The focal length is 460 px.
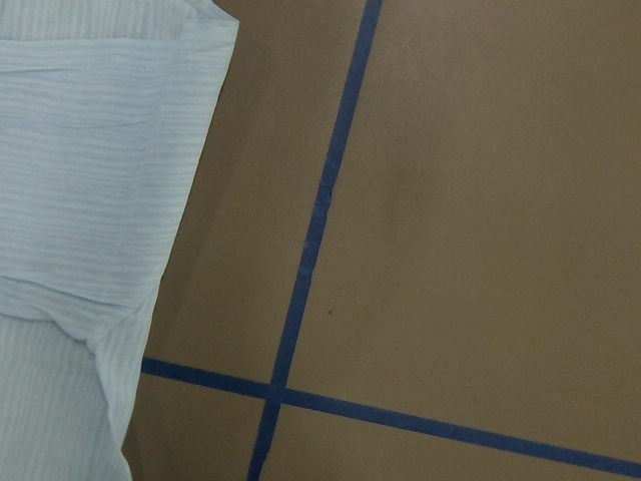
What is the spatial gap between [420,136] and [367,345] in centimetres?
13.5

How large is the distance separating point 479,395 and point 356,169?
163mm

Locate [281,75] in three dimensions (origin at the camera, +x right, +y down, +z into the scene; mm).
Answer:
(-25, -101, 286)

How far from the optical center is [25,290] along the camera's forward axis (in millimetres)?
272

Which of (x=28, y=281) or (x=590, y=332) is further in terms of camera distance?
(x=590, y=332)

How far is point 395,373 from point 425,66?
19.4 centimetres

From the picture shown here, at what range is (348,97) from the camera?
28.9 cm

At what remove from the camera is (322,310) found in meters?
0.288

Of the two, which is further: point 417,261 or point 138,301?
point 417,261

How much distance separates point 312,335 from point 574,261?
17.4cm

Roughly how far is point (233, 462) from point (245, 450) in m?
0.010

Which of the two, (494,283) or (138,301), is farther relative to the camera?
(494,283)

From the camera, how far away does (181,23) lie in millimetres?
280

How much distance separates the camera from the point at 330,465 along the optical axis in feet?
0.945

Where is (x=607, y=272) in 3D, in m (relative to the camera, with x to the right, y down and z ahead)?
(0.185, 0.021, 0.299)

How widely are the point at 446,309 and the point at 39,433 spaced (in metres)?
0.259

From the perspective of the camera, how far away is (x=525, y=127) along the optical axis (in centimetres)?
29.5

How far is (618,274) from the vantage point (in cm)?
30.0

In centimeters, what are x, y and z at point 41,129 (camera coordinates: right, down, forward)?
(-16.7, -6.5, 27.5)

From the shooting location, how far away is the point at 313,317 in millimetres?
288

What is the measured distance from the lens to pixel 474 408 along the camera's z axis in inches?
11.58
